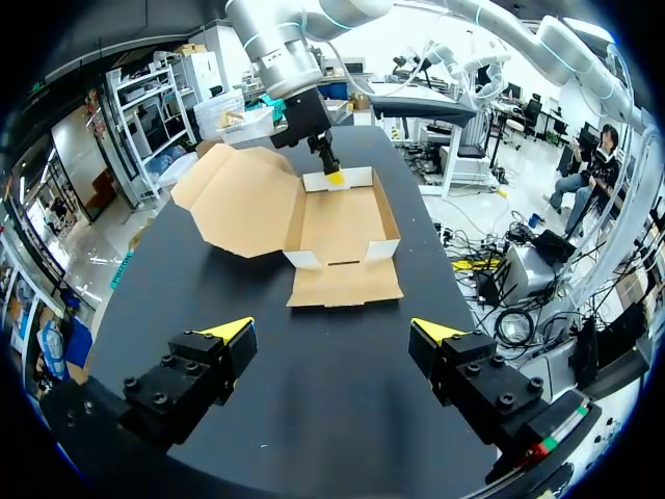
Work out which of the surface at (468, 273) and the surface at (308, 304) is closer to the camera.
surface at (308, 304)

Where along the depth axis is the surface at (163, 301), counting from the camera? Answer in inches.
11.0

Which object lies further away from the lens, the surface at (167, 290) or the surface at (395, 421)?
surface at (167, 290)

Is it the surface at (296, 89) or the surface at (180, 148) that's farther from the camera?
surface at (180, 148)

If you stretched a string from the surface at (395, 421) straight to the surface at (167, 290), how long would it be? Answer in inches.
15.3

